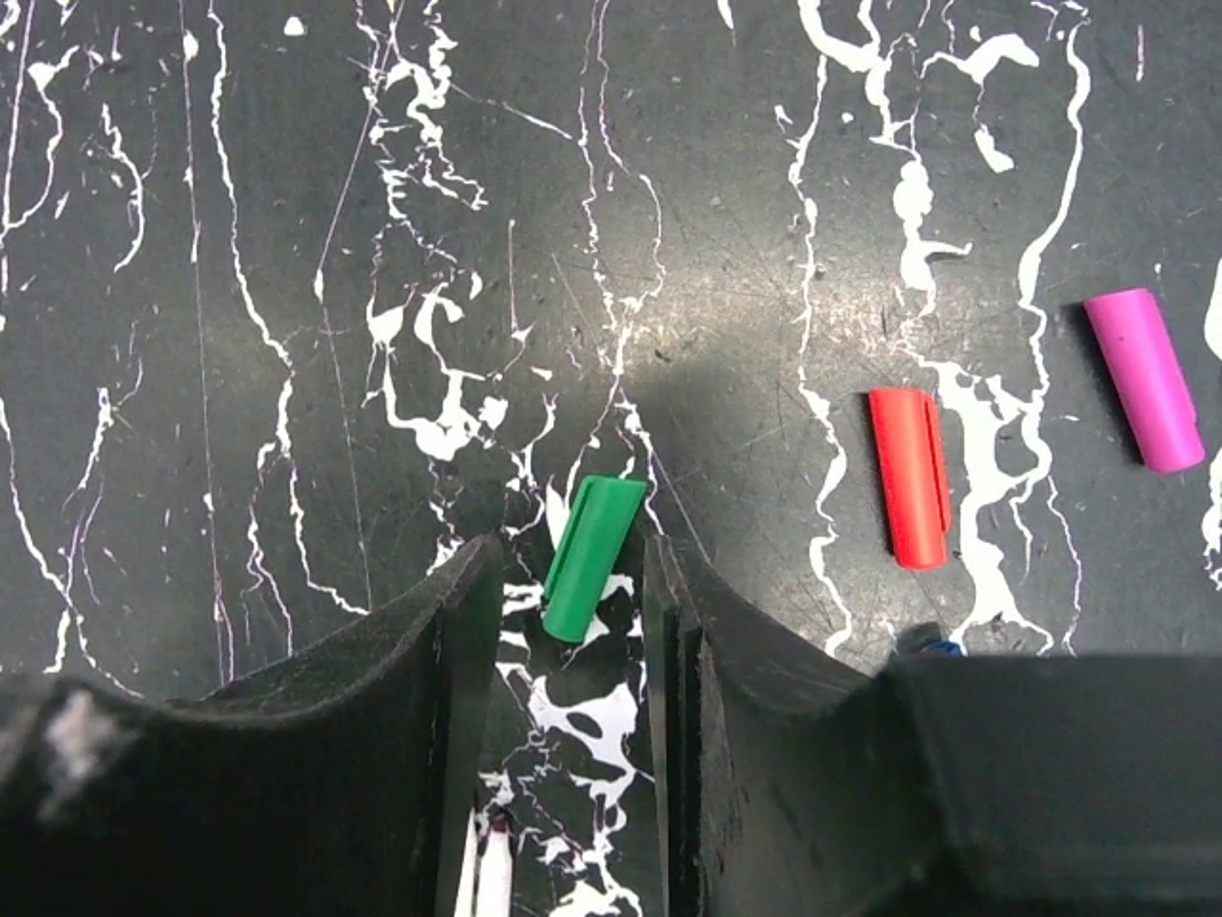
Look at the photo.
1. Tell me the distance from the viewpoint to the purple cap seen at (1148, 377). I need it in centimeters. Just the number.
16
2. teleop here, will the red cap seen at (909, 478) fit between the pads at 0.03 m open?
yes
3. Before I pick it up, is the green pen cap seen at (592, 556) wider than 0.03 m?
no
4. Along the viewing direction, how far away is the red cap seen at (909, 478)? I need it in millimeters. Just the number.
168
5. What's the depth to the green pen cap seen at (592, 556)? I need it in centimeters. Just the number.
18
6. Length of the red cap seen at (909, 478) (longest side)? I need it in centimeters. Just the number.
4
